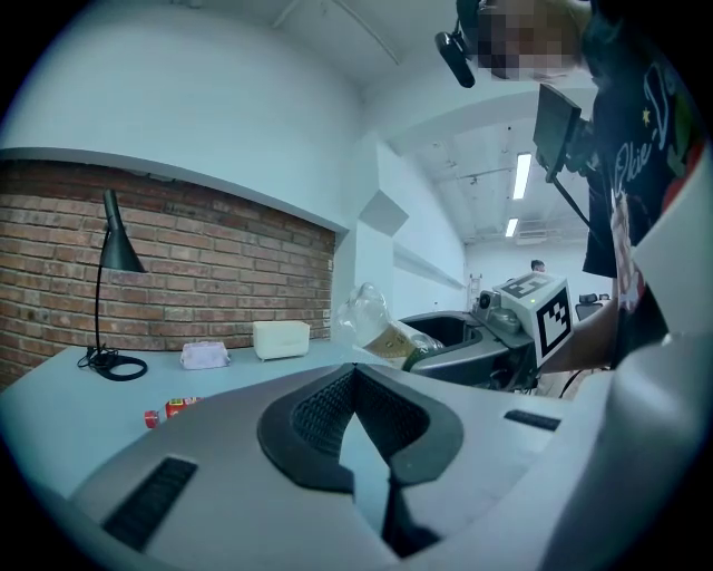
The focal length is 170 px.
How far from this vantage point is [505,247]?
4.020 m

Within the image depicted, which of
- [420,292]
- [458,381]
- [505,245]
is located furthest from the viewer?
[505,245]

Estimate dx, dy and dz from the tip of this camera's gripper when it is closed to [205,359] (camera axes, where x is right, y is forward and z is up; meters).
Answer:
(-0.461, 0.276, -0.186)

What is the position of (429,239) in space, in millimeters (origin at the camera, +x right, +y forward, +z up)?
(1001, 2096, 563)

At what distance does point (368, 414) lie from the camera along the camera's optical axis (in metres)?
0.086

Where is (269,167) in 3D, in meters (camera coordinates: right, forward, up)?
(-0.370, 0.605, 0.495)

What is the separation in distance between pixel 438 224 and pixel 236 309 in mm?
2870

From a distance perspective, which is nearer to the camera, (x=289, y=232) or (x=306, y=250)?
(x=289, y=232)

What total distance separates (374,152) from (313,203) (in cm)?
53.9

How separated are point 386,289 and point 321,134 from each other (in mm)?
1071

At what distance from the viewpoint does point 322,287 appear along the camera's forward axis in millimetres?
982

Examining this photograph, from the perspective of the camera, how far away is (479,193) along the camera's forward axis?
8.746 feet

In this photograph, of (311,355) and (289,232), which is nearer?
(311,355)

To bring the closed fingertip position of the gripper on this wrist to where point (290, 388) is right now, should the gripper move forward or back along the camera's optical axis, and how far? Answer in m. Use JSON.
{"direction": "back", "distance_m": 0.038}

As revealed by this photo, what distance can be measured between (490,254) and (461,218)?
1.866m

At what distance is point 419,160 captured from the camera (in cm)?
213.1

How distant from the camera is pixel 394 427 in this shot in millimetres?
66

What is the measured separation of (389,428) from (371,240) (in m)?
1.022

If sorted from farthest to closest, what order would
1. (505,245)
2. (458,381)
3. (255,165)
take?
(505,245)
(255,165)
(458,381)

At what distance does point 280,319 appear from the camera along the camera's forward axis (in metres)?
0.779

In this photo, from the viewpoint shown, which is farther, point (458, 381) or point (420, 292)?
point (420, 292)

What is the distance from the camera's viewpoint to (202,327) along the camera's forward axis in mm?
518

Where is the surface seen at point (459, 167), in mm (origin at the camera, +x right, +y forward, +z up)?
(1673, 2115, 1806)

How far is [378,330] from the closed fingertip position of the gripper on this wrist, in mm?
26

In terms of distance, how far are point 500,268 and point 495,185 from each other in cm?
283.4

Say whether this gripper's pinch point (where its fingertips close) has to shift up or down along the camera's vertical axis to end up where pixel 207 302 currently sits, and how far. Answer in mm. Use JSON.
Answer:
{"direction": "down", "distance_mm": 32}

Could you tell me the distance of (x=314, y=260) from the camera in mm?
944
